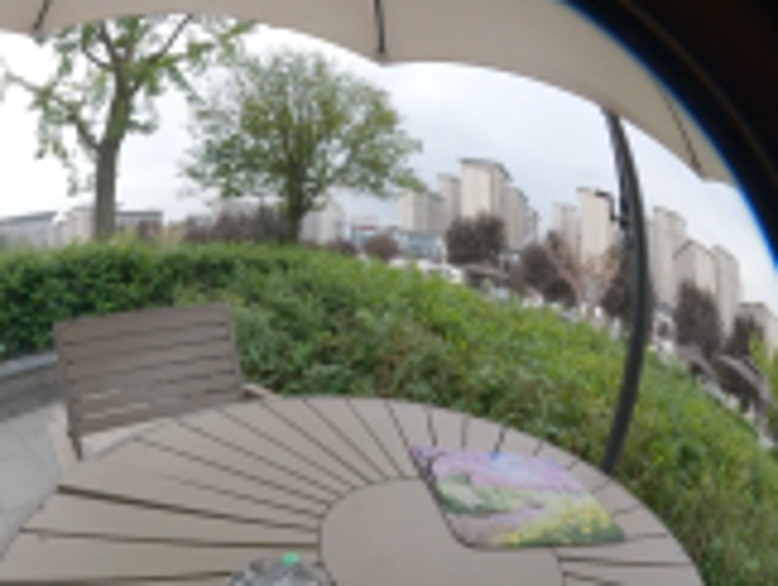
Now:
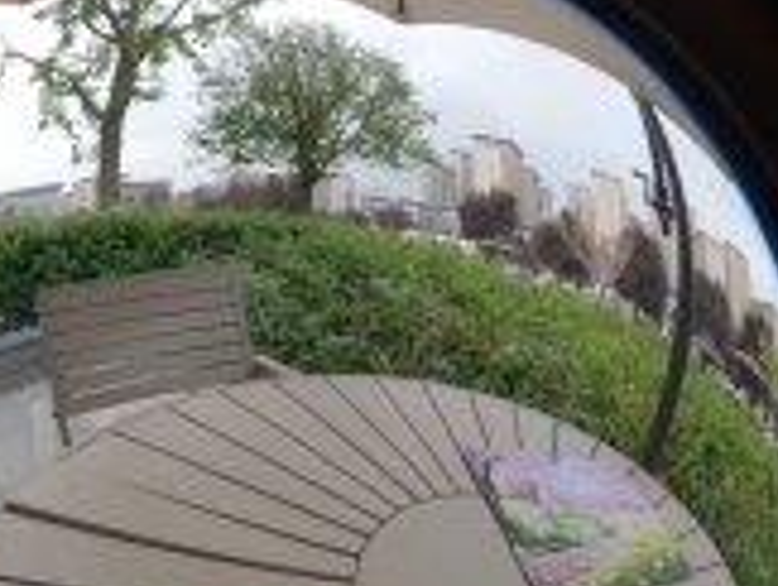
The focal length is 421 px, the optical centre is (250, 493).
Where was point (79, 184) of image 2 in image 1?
[71, 213]
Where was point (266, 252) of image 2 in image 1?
[256, 285]
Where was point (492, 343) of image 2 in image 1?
[468, 367]
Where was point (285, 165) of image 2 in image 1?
[275, 197]
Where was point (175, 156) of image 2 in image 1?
[167, 186]
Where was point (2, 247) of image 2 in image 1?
[3, 276]
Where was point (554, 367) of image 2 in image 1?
[526, 386]
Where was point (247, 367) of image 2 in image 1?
[238, 393]
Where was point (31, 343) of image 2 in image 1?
[31, 372]
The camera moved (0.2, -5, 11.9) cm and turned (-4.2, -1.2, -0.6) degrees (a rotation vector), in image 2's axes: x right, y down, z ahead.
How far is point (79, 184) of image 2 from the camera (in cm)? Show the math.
Same point in image 1: (71, 213)
Lens distortion: too large to triangulate
Estimated depth ≈ 388.6 cm
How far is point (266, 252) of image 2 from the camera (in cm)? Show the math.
Same point in image 1: (256, 285)
Lens distortion: too large to triangulate
Estimated depth ≈ 278.5 cm
